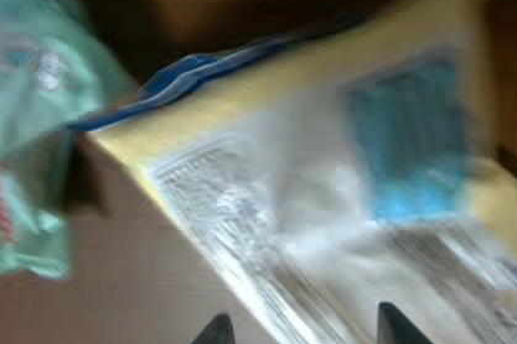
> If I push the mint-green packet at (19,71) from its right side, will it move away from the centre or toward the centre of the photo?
away from the centre
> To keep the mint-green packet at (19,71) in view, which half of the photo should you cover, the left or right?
right
